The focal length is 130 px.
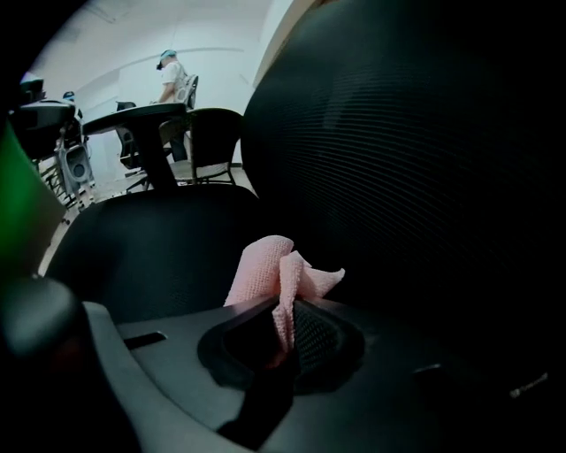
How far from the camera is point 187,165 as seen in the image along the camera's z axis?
0.68 m

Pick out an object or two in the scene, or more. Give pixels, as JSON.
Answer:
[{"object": "cloth", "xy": [270, 265]}, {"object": "seat", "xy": [150, 248]}]

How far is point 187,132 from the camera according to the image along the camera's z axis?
1.272 feet

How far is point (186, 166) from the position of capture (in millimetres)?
658
